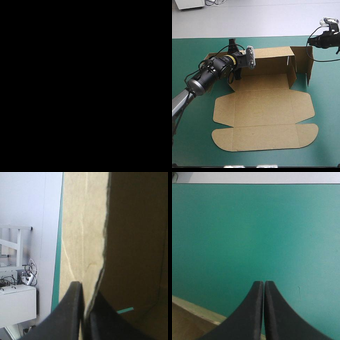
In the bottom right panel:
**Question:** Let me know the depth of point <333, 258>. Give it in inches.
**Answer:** roughly 11 inches

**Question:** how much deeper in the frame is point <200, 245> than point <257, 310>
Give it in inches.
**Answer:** roughly 13 inches

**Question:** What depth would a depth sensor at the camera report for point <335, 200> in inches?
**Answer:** roughly 12 inches

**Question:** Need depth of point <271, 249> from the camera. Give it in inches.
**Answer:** roughly 13 inches

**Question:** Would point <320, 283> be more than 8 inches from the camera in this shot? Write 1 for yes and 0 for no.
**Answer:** 1

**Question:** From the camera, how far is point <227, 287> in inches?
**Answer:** roughly 14 inches

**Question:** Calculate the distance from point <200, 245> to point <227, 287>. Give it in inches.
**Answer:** roughly 5 inches

